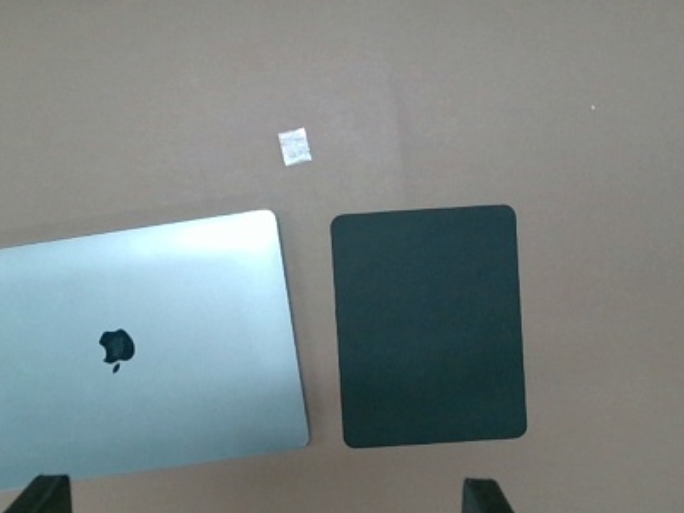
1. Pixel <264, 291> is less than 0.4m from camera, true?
Nope
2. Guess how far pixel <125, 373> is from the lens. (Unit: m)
About 0.570m.
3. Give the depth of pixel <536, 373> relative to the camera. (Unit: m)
The camera is 0.598m from pixel <536, 373>.
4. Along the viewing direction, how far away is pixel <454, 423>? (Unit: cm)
It's about 59.5cm away.
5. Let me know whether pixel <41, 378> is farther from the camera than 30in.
Nope
